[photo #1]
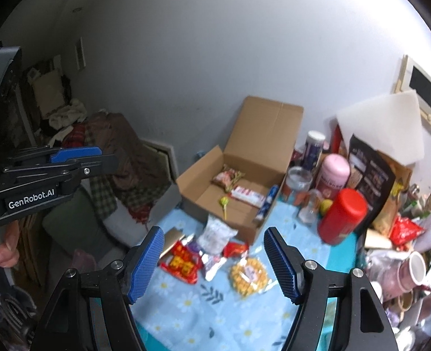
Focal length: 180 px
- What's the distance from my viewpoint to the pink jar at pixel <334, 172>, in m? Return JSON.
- {"answer_m": 0.439}
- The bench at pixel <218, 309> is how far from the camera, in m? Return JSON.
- {"answer_m": 0.301}
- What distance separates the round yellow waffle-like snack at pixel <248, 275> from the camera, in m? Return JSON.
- {"answer_m": 0.338}
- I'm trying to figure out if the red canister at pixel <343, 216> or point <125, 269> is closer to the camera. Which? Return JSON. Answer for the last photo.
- {"answer": "point <125, 269>"}
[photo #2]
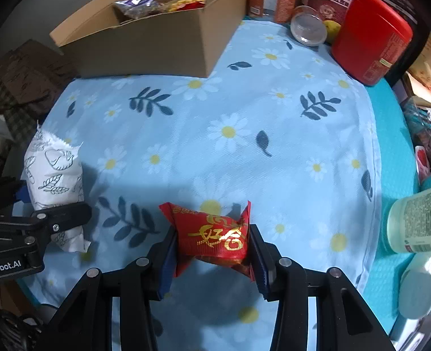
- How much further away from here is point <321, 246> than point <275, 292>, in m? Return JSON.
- {"answer_m": 0.054}
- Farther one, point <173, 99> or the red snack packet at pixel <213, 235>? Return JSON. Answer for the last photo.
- {"answer": "point <173, 99>"}
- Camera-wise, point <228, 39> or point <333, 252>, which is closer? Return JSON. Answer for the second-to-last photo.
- {"answer": "point <333, 252>"}
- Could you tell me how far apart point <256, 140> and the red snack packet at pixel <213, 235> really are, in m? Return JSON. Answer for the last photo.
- {"answer_m": 0.089}
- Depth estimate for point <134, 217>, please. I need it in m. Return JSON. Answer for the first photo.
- {"answer_m": 0.850}
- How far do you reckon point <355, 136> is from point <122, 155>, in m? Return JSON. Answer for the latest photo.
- {"answer_m": 0.234}
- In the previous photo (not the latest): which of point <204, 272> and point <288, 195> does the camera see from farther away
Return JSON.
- {"answer": "point <288, 195>"}
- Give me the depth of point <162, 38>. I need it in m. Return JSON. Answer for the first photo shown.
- {"answer_m": 0.635}
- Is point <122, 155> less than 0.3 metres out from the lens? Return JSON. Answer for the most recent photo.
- {"answer": true}
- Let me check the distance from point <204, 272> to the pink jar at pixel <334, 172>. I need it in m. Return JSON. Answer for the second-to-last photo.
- {"answer_m": 0.454}
